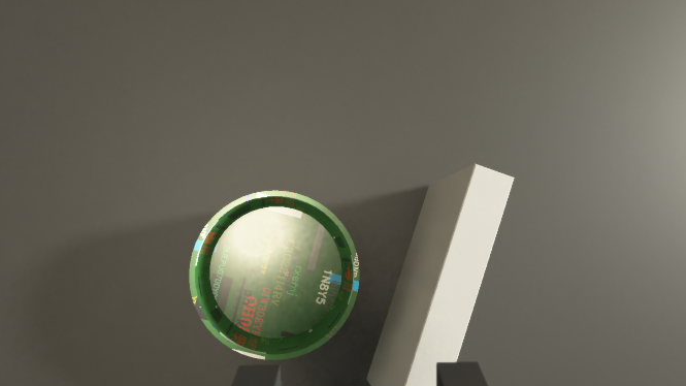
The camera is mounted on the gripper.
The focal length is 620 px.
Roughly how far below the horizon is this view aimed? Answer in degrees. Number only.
82
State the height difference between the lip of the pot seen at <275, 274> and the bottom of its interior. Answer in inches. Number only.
2.6
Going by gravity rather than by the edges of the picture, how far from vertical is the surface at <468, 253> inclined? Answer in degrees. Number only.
90
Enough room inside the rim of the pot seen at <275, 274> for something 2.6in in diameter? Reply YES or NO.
YES
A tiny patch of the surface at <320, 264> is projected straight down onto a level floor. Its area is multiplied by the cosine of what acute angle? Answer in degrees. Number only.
0
